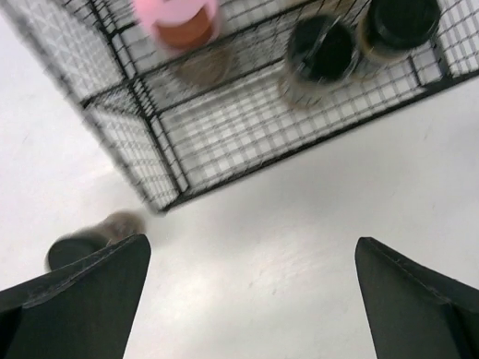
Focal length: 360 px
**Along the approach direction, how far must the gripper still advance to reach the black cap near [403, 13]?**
0.13 m

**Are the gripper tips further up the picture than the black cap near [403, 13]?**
no

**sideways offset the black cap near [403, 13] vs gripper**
right: 0.08 m

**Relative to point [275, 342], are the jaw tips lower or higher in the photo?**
higher

